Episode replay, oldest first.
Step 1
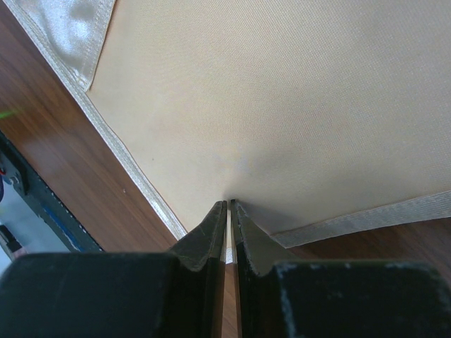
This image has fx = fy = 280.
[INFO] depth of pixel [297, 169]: 11.6 centimetres
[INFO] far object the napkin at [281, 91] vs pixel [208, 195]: pixel [208, 195]
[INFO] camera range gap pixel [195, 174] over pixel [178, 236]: 6.3 centimetres
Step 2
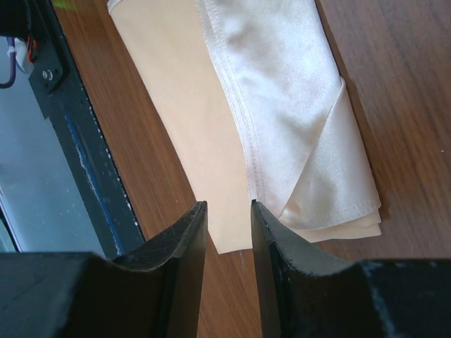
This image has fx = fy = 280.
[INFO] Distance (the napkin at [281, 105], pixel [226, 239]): 13.5 centimetres
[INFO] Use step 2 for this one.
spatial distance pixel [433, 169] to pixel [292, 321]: 14.2 centimetres
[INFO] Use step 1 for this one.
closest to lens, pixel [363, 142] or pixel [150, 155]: pixel [363, 142]
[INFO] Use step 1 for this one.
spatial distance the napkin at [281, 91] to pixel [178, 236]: 6.5 centimetres
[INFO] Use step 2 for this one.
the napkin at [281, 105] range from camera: 19.3 centimetres
